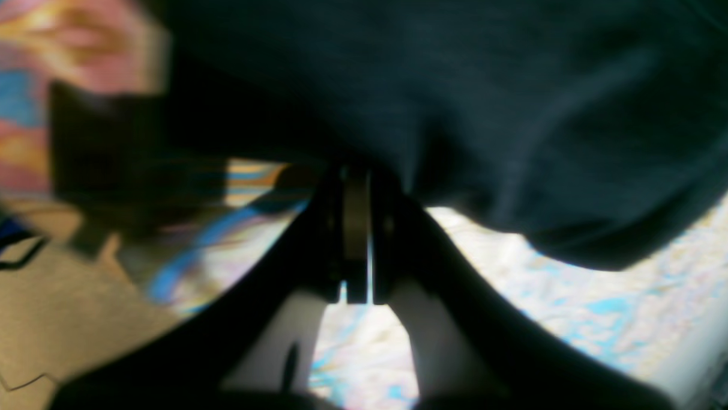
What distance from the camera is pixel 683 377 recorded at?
457 mm

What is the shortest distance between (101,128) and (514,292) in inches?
8.22

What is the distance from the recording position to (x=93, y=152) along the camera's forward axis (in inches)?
3.54

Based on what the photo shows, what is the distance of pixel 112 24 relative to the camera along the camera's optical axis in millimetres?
80

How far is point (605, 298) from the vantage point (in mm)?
249

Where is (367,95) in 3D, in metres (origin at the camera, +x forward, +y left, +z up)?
(0.110, -0.001, 0.036)

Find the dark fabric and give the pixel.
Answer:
(458,98)

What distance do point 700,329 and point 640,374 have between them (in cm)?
11.8

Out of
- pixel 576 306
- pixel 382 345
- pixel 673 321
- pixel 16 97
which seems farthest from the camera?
pixel 673 321

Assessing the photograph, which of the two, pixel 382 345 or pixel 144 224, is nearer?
pixel 144 224

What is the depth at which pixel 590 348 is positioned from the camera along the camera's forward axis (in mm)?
274

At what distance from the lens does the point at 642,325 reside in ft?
0.99

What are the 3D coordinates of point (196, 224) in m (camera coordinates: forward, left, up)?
(0.113, 0.058, -0.007)

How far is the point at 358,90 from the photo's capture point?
0.11 metres

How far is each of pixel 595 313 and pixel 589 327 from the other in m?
0.01

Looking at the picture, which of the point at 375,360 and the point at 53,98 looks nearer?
the point at 53,98

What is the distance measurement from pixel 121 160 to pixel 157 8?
4.3 cm

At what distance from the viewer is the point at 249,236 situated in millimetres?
119
